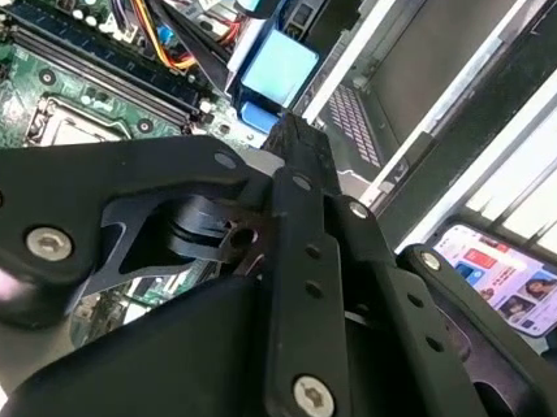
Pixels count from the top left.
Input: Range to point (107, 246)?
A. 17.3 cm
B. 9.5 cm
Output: B
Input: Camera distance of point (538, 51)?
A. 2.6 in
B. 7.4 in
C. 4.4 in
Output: B
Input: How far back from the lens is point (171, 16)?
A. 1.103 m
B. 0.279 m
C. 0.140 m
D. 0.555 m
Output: B
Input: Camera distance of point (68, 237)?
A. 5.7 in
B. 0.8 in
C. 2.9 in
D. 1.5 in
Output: C
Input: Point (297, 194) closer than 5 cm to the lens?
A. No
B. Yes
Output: A
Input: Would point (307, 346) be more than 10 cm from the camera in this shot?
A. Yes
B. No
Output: B
